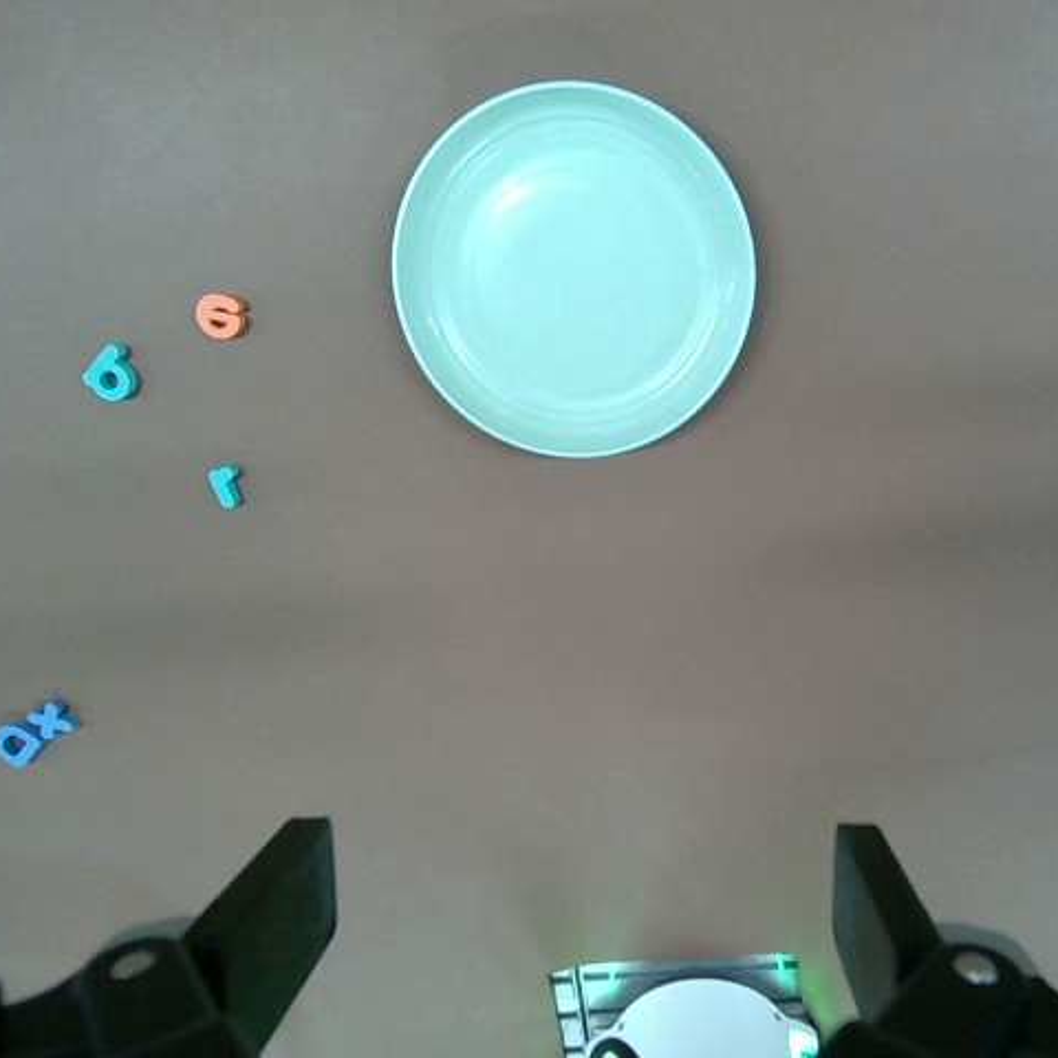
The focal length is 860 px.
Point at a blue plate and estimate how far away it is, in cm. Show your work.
Position in the image: (578, 254)
Endpoints: (441, 137), (706, 402)
Size in the image = sqrt((706 - 441)^2 + (402 - 137)^2) = 375 px
Actual size ≈ 19.9 cm
Depth = focal length * actual size / size in the image = 860 * 19.9 / 375 = 45.6 cm
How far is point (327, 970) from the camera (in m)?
0.676
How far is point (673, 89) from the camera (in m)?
0.455
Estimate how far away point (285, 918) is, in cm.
12.9
